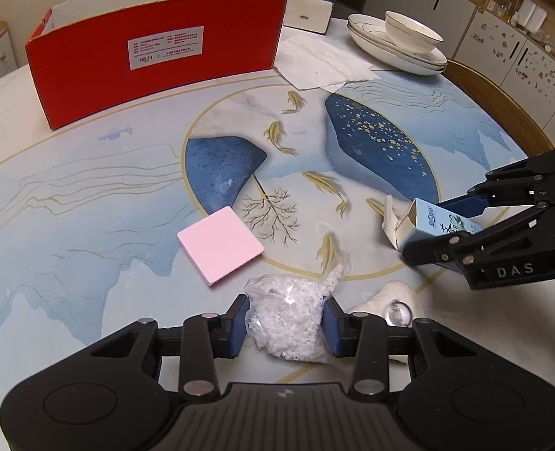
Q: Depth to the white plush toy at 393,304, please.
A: I'd estimate 15.5 centimeters.
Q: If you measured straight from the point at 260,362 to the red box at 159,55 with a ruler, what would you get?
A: ~29.3 centimeters
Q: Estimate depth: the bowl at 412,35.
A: Somewhere near 36.7 centimeters.
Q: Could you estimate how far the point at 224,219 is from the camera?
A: The depth is 19.1 centimeters.
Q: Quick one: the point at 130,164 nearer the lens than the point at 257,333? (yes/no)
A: no
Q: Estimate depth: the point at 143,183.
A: Looks like 21.2 centimeters.
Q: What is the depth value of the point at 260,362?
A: I'd say 15.3 centimeters.
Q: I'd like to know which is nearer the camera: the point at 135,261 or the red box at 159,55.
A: It looks like the point at 135,261 is nearer.
